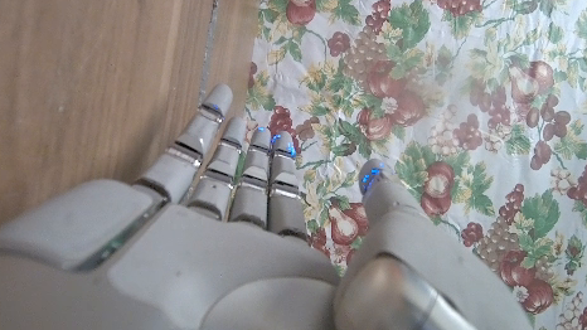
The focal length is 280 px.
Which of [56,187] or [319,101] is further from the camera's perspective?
[319,101]

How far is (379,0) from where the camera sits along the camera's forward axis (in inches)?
20.78

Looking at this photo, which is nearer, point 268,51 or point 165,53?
point 165,53

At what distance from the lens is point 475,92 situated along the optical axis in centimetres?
54.0

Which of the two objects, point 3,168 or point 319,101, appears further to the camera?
point 319,101

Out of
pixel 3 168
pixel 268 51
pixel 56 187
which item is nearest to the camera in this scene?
pixel 3 168

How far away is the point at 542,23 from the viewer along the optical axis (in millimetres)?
537

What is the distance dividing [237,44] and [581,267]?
29.24 inches

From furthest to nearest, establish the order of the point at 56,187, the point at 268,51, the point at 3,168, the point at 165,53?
the point at 268,51, the point at 165,53, the point at 56,187, the point at 3,168

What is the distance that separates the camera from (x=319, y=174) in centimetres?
53.8

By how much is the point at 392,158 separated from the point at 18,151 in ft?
1.740

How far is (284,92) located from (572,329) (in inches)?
27.73

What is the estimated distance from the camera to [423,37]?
53.2 centimetres

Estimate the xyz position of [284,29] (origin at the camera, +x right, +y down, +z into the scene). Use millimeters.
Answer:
(-18, -237, 525)

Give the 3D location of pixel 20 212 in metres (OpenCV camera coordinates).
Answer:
(-0.090, 0.014, 0.092)

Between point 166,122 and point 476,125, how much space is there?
0.563 metres

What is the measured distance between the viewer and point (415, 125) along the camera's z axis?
53.9 centimetres

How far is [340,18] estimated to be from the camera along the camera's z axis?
1.730ft

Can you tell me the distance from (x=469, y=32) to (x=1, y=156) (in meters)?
0.659

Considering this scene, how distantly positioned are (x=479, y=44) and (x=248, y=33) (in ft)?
1.424

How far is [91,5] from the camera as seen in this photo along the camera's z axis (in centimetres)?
10.6

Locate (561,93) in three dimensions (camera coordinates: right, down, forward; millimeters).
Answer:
(513, -127, 547)

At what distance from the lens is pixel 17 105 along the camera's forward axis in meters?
0.084
